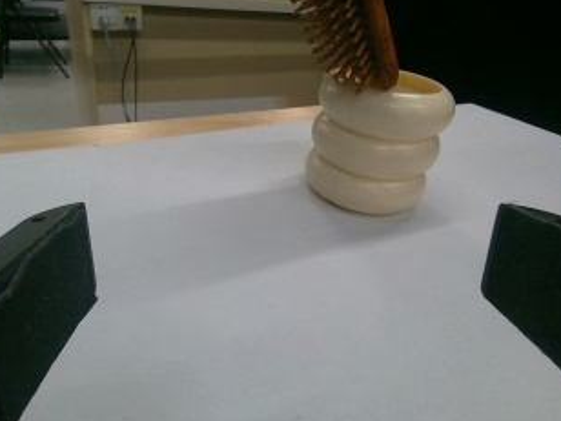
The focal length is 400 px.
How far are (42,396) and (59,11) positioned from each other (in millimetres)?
3406

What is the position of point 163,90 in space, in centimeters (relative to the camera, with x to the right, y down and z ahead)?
(-46.7, -47.7, 153.1)

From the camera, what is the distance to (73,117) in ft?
7.220

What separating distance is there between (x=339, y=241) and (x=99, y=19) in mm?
1394

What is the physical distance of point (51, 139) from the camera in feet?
1.367

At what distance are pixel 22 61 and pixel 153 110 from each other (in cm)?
235.8

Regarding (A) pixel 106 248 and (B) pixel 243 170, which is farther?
(B) pixel 243 170

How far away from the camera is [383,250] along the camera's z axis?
0.956ft

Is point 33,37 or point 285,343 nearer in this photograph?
point 285,343

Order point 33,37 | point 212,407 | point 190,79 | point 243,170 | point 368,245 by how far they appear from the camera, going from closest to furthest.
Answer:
point 212,407 → point 368,245 → point 243,170 → point 190,79 → point 33,37

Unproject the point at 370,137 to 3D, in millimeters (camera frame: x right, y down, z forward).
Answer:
(66, -54, 298)

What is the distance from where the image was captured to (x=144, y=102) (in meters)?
1.521

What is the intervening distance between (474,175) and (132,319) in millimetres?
371

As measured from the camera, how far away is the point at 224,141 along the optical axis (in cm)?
41.9

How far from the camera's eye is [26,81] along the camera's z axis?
2658 mm

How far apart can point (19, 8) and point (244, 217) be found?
3476 millimetres

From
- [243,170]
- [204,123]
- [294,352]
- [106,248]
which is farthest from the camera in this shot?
[204,123]

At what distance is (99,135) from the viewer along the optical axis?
1.440ft

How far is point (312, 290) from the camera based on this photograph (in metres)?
0.244

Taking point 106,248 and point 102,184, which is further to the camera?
point 102,184

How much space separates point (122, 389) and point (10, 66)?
3.639 metres

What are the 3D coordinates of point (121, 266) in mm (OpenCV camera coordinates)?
(-98, 35, 234)

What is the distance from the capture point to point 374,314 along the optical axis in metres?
0.235
